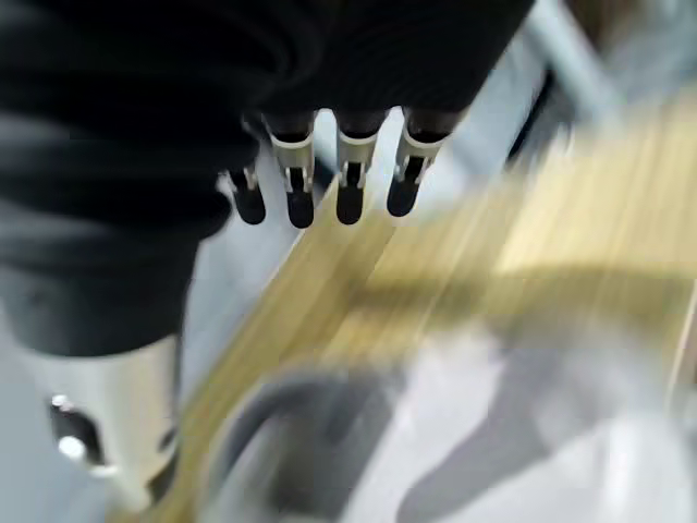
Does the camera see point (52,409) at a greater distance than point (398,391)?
No.
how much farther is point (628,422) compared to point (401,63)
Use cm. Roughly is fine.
4 centimetres.
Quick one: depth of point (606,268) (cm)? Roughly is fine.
17 centimetres.
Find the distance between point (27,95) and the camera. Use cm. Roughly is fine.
4 centimetres.
